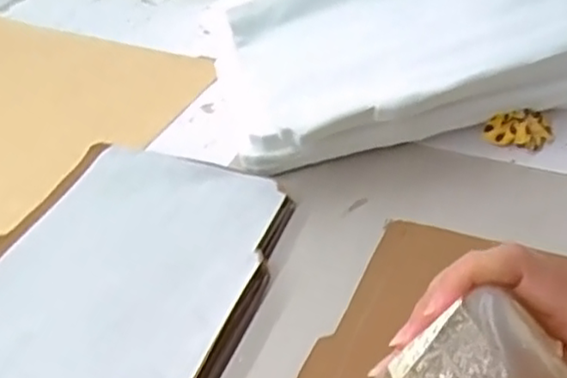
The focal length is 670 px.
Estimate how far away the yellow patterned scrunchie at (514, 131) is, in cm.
54.4
